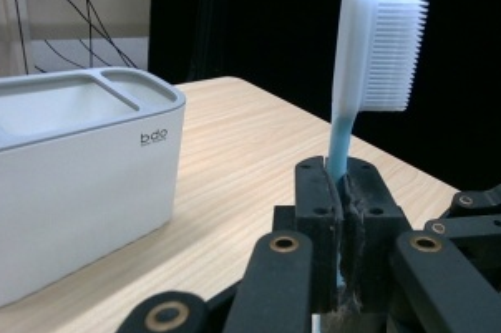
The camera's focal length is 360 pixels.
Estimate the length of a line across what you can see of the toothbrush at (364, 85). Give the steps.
Real size: about 1.8 cm
Edge pixels: (335, 81), (408, 93)
Apparent size = sqrt((408 - 335)^2 + (93 - 81)^2) = 74 px
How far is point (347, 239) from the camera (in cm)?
8.8
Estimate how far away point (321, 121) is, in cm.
55.5
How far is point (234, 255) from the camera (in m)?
0.292
